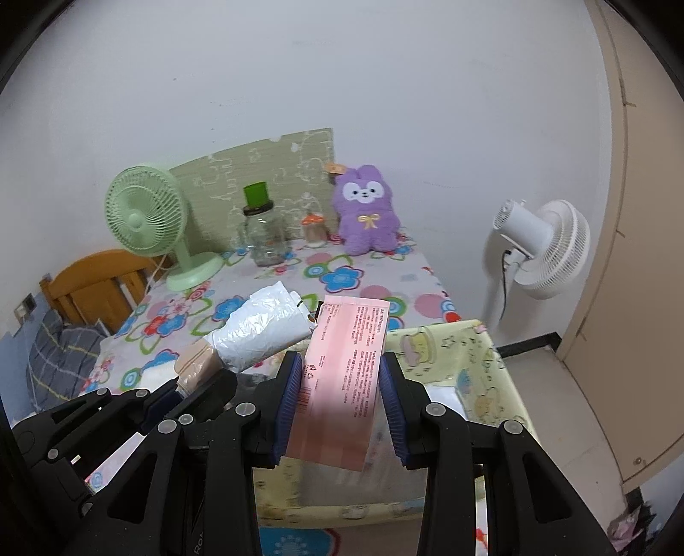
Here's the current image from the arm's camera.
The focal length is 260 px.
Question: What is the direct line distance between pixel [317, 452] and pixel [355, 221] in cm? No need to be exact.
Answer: 50 cm

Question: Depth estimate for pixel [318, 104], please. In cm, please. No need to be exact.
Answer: 51 cm

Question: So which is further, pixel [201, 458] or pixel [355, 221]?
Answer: pixel [355, 221]

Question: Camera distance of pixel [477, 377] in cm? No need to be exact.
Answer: 21 cm

